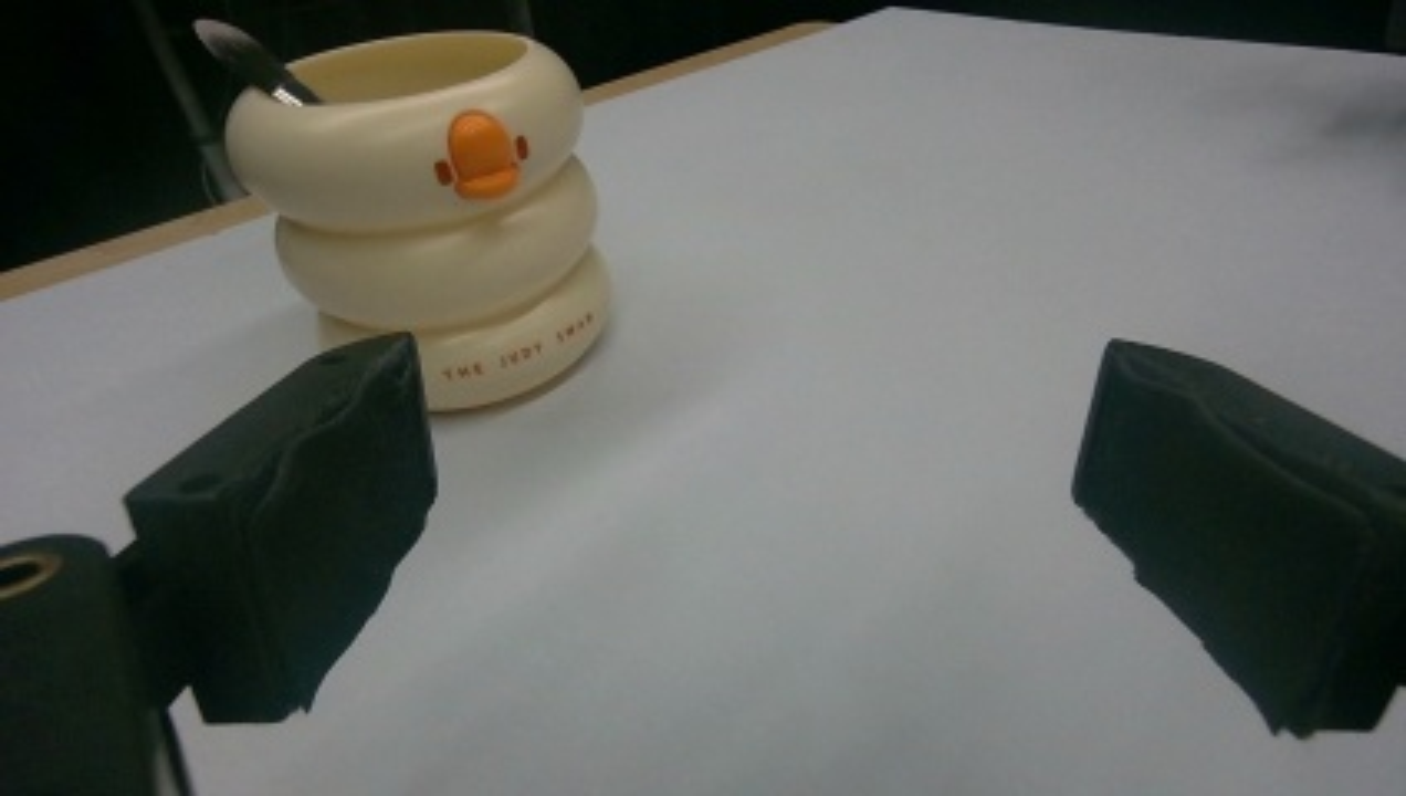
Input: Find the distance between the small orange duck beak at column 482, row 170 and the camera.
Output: 7.5in
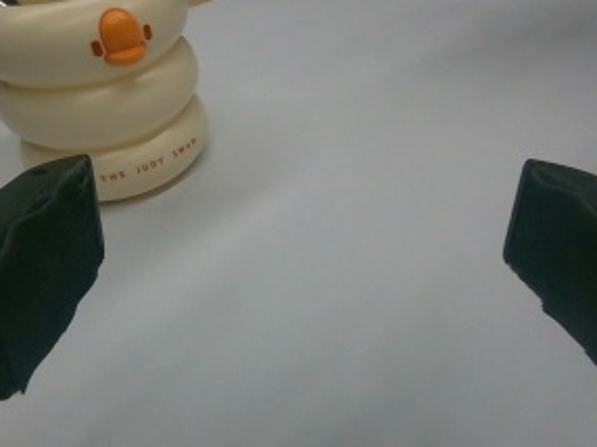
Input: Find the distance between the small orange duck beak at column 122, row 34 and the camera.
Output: 7.2in
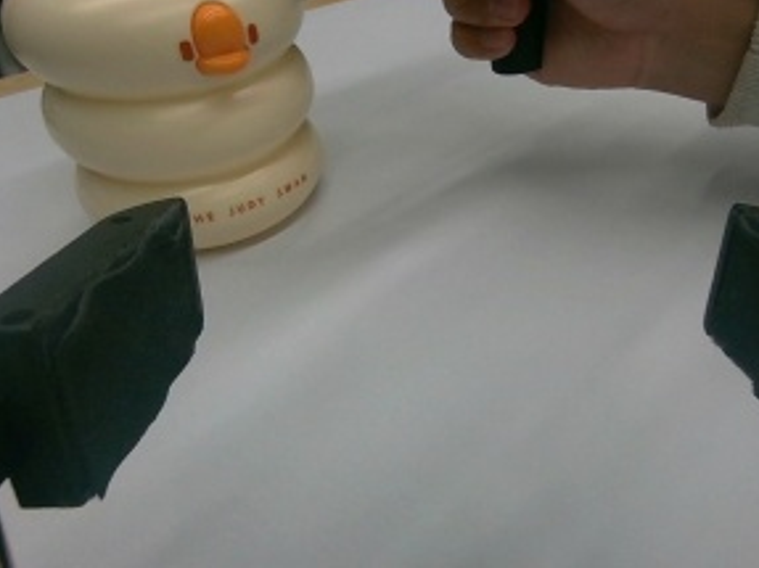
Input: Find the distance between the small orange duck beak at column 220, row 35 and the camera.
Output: 7.1in
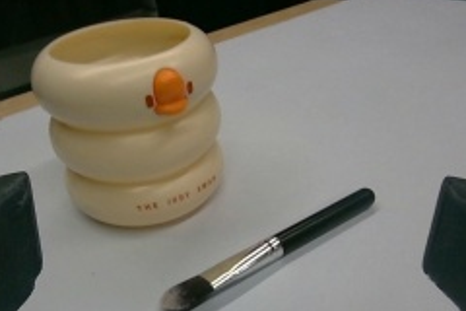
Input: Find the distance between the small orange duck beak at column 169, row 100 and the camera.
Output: 8.1in
